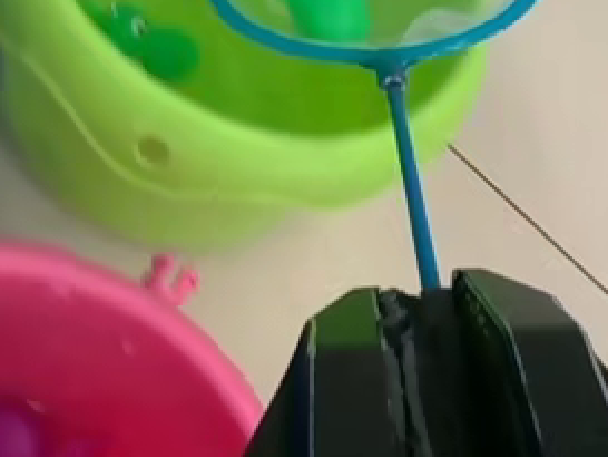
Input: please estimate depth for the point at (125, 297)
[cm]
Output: The depth is 17 cm.
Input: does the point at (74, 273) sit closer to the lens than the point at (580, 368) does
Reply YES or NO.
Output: NO
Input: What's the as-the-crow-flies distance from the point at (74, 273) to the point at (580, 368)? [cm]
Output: About 12 cm apart.
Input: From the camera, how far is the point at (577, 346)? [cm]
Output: 7 cm from the camera.
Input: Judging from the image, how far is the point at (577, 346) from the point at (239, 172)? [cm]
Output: It comes to 12 cm.
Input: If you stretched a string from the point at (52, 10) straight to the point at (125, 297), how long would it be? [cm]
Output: About 6 cm.
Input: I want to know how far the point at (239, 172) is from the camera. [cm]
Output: Somewhere near 18 cm.
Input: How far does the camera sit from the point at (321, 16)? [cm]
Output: That's 18 cm.
